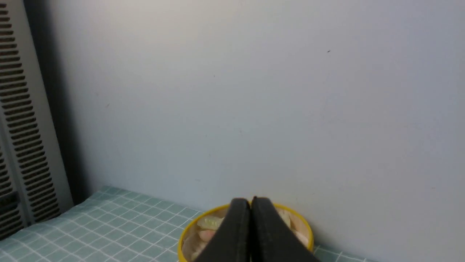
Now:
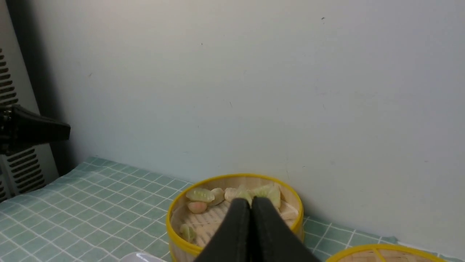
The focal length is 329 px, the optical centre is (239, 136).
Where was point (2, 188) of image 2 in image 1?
[19, 217]
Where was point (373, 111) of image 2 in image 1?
[378, 139]
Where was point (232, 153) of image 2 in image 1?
[242, 181]
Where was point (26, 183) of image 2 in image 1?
[42, 211]
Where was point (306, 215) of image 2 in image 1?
[316, 244]
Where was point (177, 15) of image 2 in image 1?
[189, 51]
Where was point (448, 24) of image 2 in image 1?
[446, 56]
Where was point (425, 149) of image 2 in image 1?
[431, 176]
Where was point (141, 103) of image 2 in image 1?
[154, 133]
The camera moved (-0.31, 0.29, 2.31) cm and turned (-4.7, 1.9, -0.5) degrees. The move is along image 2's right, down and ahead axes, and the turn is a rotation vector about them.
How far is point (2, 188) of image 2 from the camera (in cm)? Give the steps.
Same point in image 1: (19, 217)
Lens distortion: small
With the camera's turn undone = (19, 217) rotated by (4.7, -1.9, 0.5) degrees = (6, 188)
Disparity in x = 6 - 2 = 4 px, too small to triangulate
Depth by eye ≈ 94.4 cm
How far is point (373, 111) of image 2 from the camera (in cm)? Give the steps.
Same point in image 1: (378, 139)
Lens distortion: small
With the camera's turn undone = (378, 139) rotated by (4.7, -1.9, 0.5) degrees = (366, 113)
Disparity in x = 366 - 373 = -7 px, too small to triangulate
Depth by eye ≈ 57.7 cm
